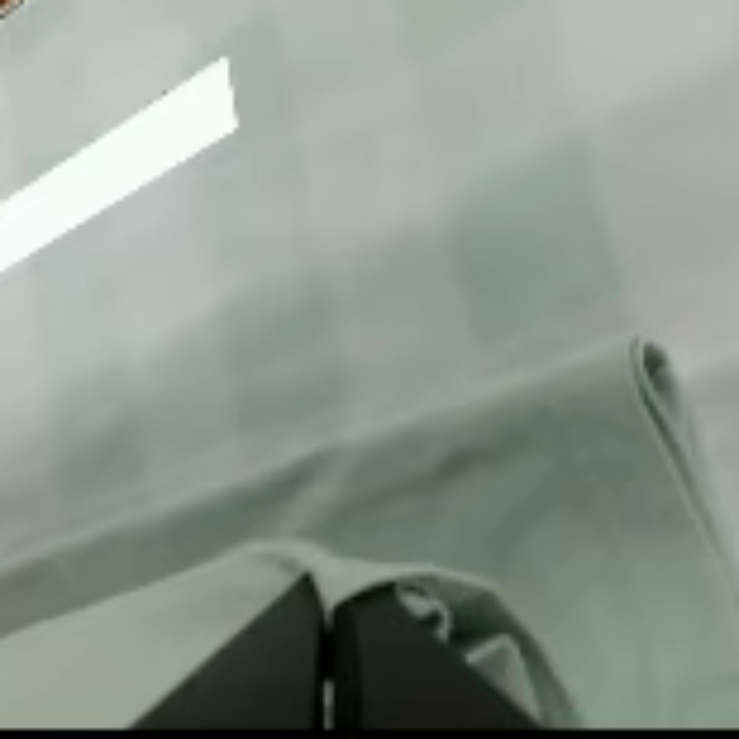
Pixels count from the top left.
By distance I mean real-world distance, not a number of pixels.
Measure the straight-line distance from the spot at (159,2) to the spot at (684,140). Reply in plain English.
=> The distance is about 6.8in.
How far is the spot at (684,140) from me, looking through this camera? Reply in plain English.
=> The camera is 9.4in from the spot at (684,140).
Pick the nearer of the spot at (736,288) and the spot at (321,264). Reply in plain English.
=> The spot at (736,288) is closest.
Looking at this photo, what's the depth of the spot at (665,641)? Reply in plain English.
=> Approximately 9.0in.
